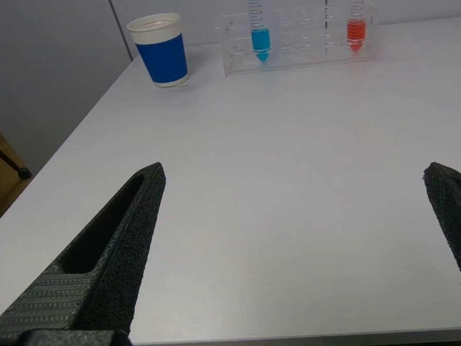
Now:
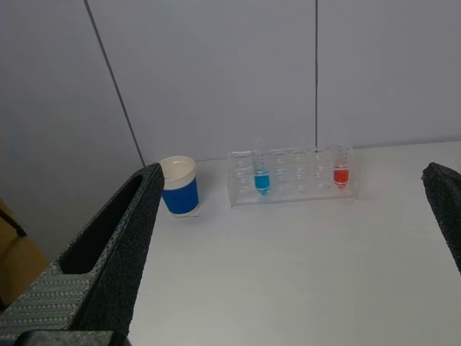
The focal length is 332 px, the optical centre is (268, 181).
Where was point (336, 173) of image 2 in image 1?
[350, 26]
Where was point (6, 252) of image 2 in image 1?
[8, 194]
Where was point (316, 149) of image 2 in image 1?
[327, 22]
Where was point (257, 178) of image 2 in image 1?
[255, 34]
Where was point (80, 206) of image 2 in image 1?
[65, 113]
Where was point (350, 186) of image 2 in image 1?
[367, 44]
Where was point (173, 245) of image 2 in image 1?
[155, 108]
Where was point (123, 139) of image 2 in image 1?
[104, 20]
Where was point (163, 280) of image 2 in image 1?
[139, 136]
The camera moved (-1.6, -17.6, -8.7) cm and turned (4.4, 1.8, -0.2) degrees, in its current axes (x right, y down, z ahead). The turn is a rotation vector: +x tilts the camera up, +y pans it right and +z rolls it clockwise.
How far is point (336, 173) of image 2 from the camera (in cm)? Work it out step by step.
Same point in image 1: (350, 26)
Lens distortion: small
With the camera's turn undone = (350, 26) rotated by (-4.4, -1.8, 0.2) degrees = (337, 57)
Shift in y = 57 - 173 = -116 px
Pixels from centre = 57 - 181 = -124 px
Depth = (focal length * move down - pixels from centre * move ahead) / shift = (332 * (-17.6) - (-124) * (-8.7)) / (-116) = (-5843.2 - 1078.8) / (-116) = -6922 / (-116) = 59.7 cm
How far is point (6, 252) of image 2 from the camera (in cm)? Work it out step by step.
Same point in image 1: (8, 194)
Lens distortion: small
With the camera's turn undone = (8, 194) rotated by (-4.4, -1.8, 0.2) degrees = (-11, 219)
Shift in y = 219 - 252 = -33 px
Pixels from centre = 219 - 181 = 38 px
Depth = (focal length * move down - pixels from centre * move ahead) / shift = (332 * (-17.6) - 38 * (-8.7)) / (-33) = (-5843.2 - (-330.6)) / (-33) = -5512.6 / (-33) = 167.0 cm
